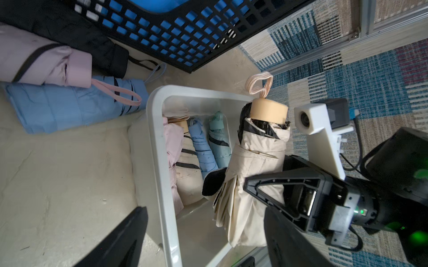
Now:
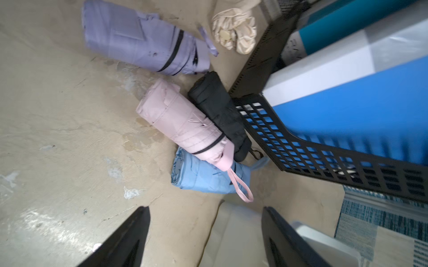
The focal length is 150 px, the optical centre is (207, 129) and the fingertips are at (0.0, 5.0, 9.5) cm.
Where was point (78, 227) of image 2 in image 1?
out of view
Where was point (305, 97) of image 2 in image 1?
out of view
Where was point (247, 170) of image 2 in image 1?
[138, 82]
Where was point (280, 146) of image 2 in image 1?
[160, 39]
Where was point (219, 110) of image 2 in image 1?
[36, 14]
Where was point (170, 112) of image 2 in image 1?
out of view
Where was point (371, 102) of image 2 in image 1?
out of view
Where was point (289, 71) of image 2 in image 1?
out of view
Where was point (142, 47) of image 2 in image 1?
out of view
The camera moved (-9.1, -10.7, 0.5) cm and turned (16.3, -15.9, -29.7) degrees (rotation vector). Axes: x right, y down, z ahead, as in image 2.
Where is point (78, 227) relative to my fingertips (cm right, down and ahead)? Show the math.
Same point in image 1: out of view, so can't triangulate
Depth by eye ≈ 17.9 cm
Right of the camera ≈ -15.4 cm
Down from the camera ≈ 11.1 cm
Offset = (right, down, depth) - fingertips = (-15.4, 11.1, 17.9) - (0.0, 5.0, 9.5) = (-15.4, 6.1, 8.4) cm
Would the fingertips close on that exact spot? no
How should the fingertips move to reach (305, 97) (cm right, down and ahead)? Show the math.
Same point in image 1: out of view, so can't triangulate
Depth by eye ≈ 21.5 cm
Right of the camera ≈ 14.2 cm
Down from the camera ≈ -4.4 cm
Offset = (right, down, depth) - fingertips = (14.2, -4.4, 21.5) - (0.0, 5.0, 9.5) = (14.2, -9.4, 12.0) cm
Would the fingertips close on that exact spot? no
